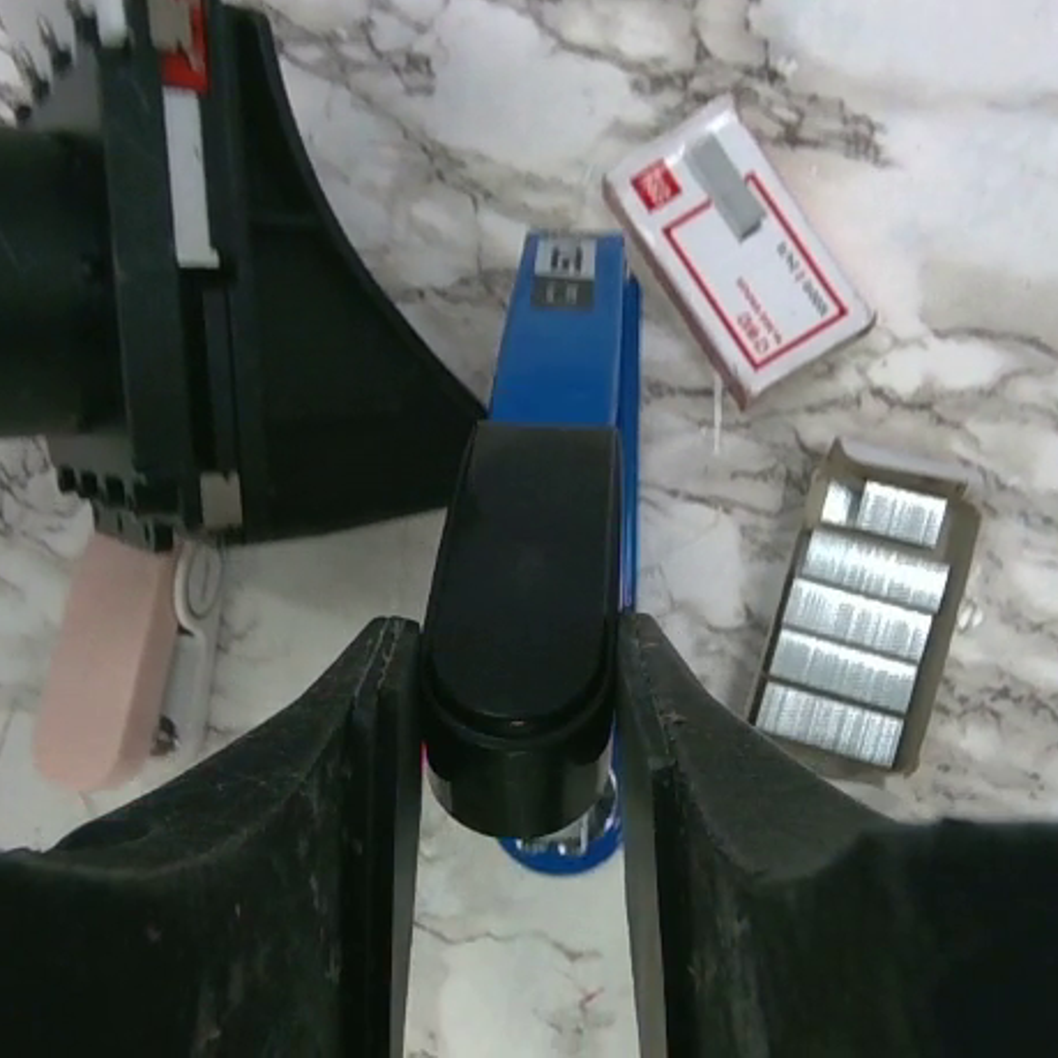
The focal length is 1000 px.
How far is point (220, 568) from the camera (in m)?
0.260
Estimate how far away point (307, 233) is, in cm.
19.8
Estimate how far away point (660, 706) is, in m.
0.104
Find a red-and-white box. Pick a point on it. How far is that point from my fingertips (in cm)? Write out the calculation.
Where the fingertips would meet: pixel (519, 637), depth: about 14.9 cm
Red-and-white box: pixel (747, 273), depth: about 24.3 cm
Ahead = object depth - fingertip depth = 24.3 - 14.9 = 9.4 cm
Right of the fingertips: about 5.2 cm
Down from the fingertips: about -7.7 cm
Straight-line distance = sqrt(ahead^2 + right^2 + down^2) = sqrt(9.4^2 + 5.2^2 + (-7.7)^2) = 13.2 cm
